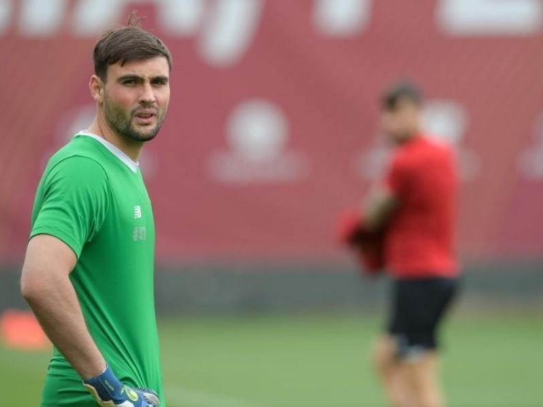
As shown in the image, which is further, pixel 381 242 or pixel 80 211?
pixel 381 242

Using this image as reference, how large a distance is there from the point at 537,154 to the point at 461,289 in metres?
2.17

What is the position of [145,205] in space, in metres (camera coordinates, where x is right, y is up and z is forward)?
(-0.43, -0.01, 8.42)

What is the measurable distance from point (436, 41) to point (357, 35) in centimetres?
111

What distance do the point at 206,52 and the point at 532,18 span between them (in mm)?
4843

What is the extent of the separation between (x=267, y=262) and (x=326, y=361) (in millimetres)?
7810

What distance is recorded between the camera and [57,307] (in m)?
7.44

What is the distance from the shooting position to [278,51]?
3372 cm

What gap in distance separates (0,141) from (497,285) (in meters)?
7.41

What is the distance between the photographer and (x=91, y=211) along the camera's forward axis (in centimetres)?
771

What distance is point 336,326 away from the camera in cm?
3183

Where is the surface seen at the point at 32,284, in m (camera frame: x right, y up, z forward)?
(-0.72, -0.24, 7.44)

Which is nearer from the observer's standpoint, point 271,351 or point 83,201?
point 83,201

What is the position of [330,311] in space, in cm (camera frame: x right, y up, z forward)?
(81, -148, 3406)

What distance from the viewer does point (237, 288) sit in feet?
110

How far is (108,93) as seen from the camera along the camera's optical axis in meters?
8.24

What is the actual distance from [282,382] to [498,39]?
12.5 m

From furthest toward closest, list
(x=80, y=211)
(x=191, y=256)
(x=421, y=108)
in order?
(x=191, y=256)
(x=421, y=108)
(x=80, y=211)

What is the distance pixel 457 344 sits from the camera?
1127 inches

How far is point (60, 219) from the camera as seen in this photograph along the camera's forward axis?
24.8 ft

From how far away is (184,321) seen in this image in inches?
1286

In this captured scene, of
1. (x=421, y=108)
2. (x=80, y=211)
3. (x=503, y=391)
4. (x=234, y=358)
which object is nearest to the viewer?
(x=80, y=211)
